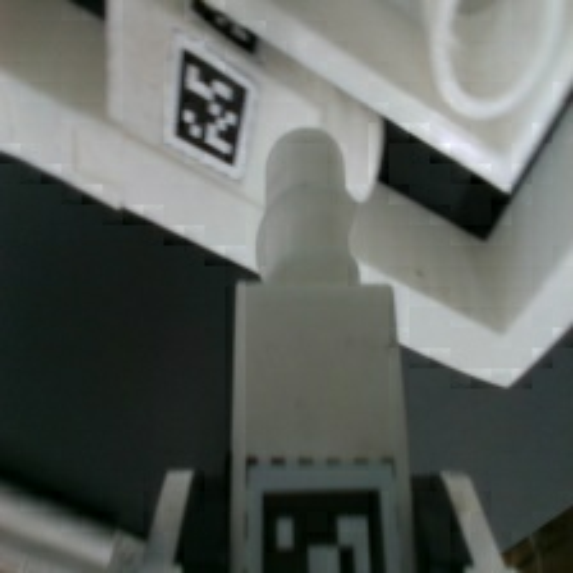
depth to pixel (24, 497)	0.340 meters
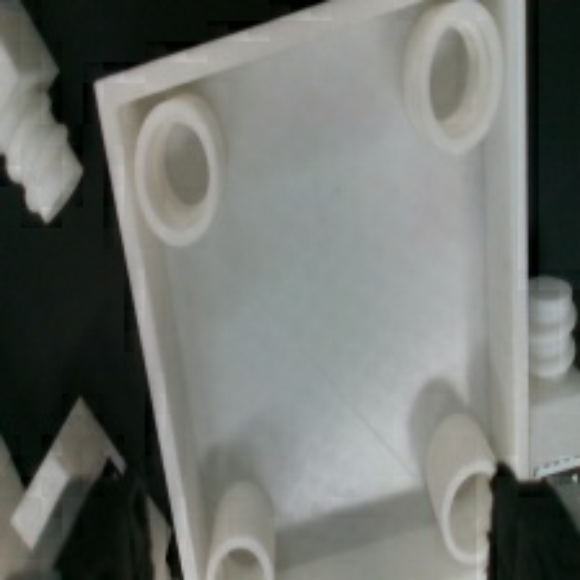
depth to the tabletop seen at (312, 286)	0.200 meters
